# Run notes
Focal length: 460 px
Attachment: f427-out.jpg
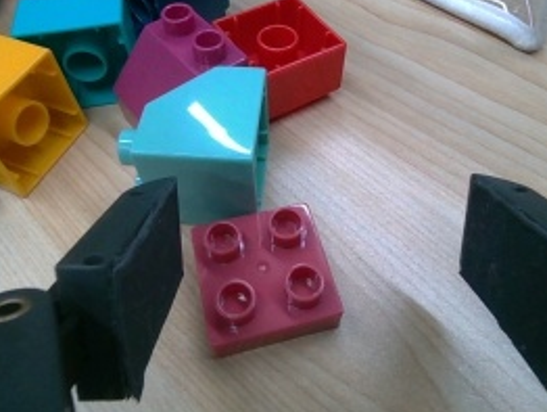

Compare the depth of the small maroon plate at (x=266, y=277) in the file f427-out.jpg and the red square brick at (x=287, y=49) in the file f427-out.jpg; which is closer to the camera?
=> The small maroon plate is nearer the lens.
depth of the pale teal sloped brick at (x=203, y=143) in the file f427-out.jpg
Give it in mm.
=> The camera is 107 millimetres from the pale teal sloped brick at (x=203, y=143) in the file f427-out.jpg.
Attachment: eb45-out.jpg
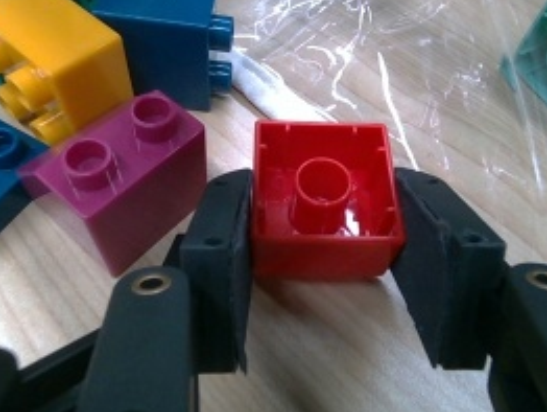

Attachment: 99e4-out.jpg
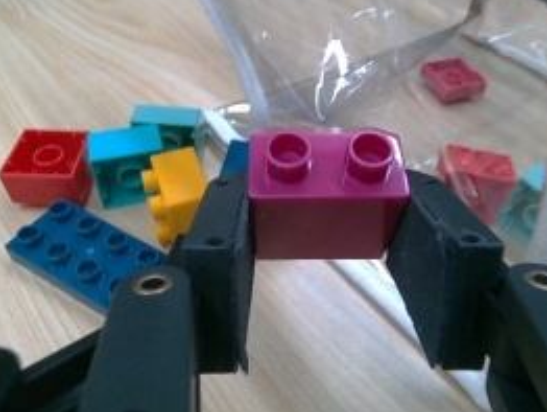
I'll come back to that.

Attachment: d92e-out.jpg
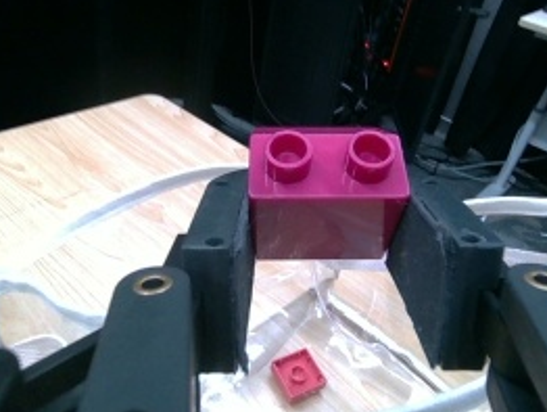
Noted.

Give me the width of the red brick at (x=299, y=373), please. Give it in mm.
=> About 34 millimetres.
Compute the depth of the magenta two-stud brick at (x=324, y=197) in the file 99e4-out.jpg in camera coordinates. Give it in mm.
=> Roughly 89 millimetres.
